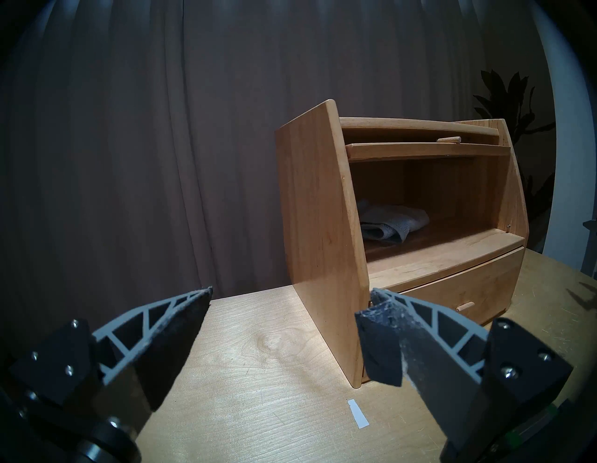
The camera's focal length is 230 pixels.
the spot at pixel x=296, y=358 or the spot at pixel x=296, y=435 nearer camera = spot at pixel x=296, y=435
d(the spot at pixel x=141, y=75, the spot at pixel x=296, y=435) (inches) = 48
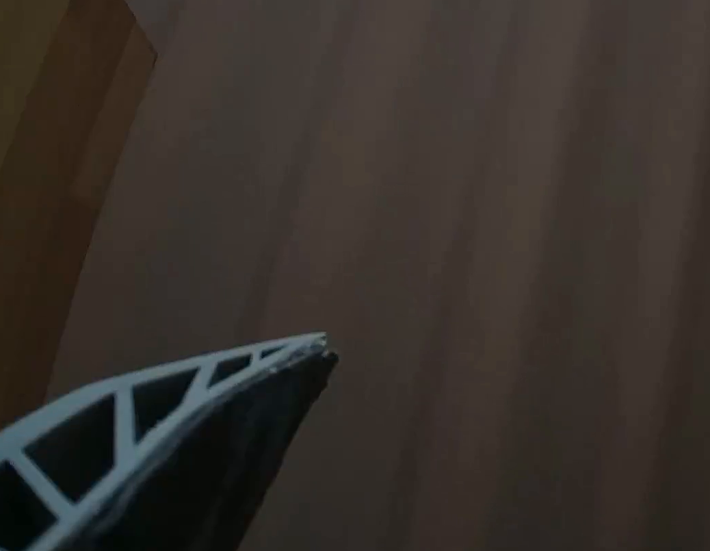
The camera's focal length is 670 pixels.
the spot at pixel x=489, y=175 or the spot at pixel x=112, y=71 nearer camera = spot at pixel x=112, y=71
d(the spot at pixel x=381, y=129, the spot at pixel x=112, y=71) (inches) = 24
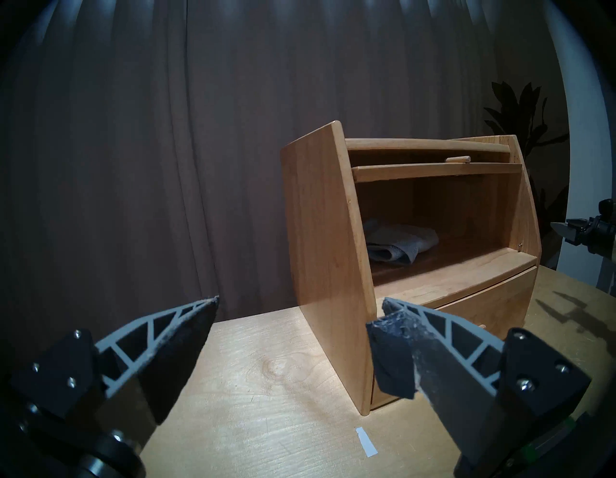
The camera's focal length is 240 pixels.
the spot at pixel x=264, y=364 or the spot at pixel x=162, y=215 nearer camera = spot at pixel x=264, y=364
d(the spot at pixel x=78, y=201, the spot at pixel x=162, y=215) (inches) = 15
